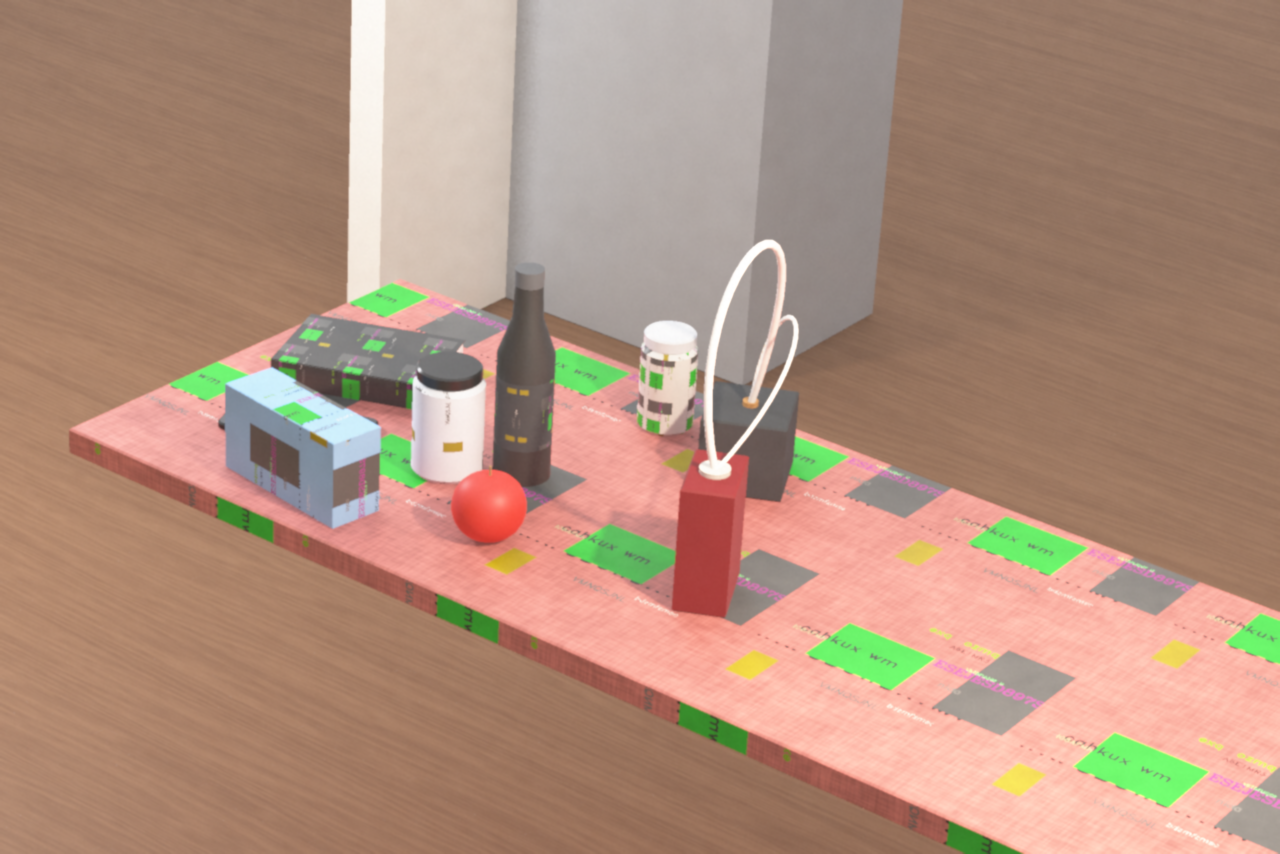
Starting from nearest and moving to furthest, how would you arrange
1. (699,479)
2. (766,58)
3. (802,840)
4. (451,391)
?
(699,479), (451,391), (802,840), (766,58)

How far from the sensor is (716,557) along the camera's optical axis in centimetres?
299.8

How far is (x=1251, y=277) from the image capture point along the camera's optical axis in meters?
5.373

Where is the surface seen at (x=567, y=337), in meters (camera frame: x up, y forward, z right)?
(0.141, 5.010, -0.114)

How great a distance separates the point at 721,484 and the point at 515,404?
30.3 cm

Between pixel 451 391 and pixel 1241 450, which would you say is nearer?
pixel 451 391

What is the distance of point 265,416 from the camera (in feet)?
10.390

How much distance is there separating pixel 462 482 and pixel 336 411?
0.498ft

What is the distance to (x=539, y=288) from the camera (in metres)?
3.161

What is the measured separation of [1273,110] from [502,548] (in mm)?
3343

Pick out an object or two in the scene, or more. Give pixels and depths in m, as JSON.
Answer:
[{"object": "bottle", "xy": [525, 385], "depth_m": 3.188}, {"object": "jar", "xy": [667, 379], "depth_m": 3.322}]

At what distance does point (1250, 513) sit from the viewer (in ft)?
15.118

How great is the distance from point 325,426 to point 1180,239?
2.701m

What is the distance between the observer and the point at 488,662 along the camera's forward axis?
4.119m

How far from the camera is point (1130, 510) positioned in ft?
15.077

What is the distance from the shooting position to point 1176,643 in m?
3.032

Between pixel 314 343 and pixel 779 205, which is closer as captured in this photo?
pixel 314 343

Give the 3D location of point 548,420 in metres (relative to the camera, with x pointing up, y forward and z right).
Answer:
(0.007, 3.222, -0.093)
